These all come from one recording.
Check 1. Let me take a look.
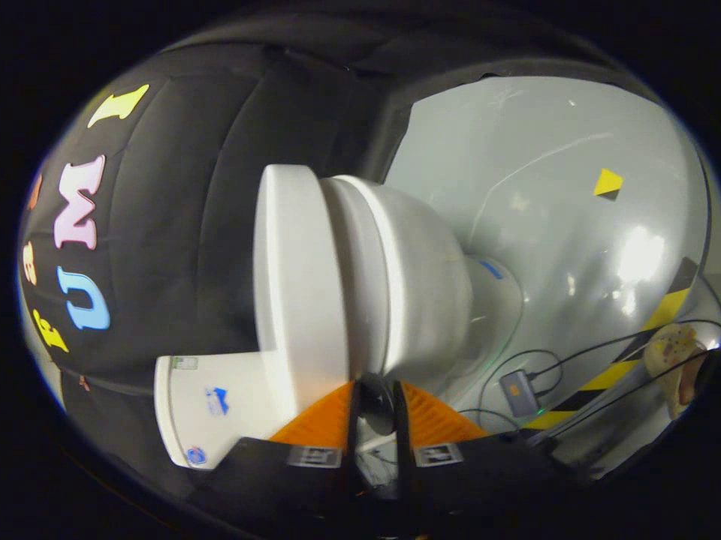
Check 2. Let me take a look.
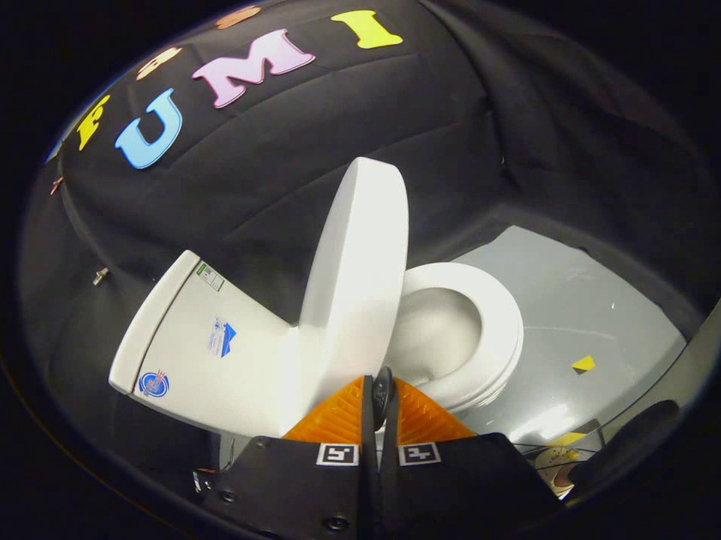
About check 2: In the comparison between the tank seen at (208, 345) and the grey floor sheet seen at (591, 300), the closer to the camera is the tank.
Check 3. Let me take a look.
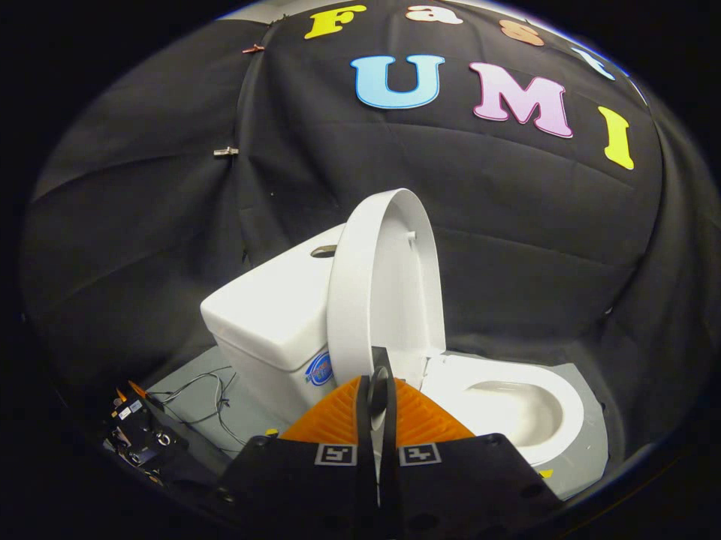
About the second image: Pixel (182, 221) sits 72.2 cm from the camera.
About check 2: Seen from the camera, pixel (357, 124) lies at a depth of 62.8 cm.
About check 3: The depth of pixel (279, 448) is 6.1 cm.
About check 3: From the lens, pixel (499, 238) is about 72.0 cm away.
